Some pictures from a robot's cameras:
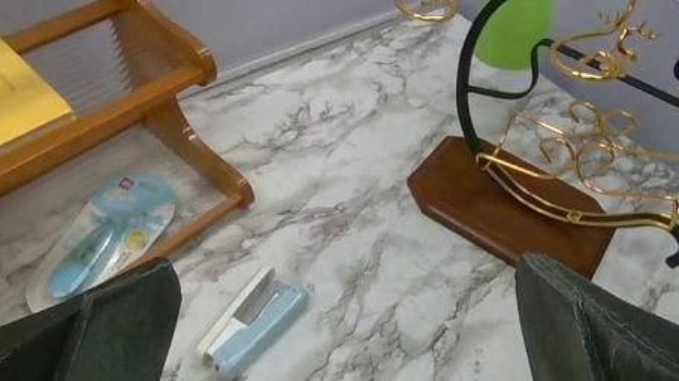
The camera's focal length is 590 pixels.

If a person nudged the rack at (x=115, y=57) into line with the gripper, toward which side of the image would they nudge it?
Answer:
Right
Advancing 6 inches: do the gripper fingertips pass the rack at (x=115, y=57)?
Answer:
No
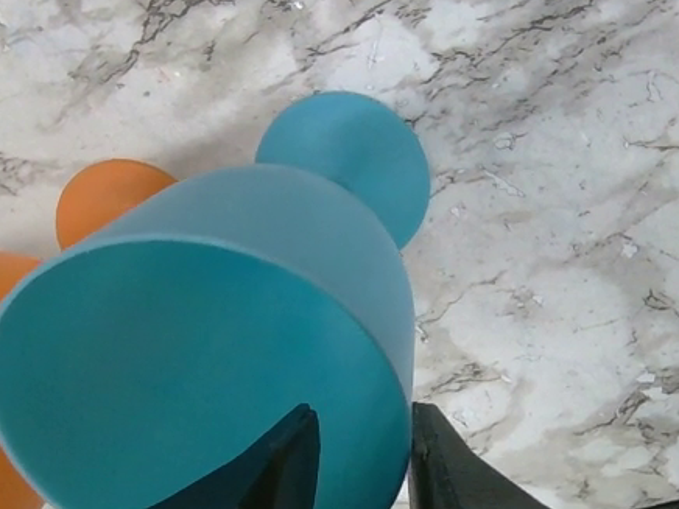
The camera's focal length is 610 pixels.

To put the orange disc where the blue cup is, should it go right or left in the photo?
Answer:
Right
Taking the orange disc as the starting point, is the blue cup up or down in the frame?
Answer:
Down
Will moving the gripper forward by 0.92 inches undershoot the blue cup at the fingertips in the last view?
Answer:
Yes
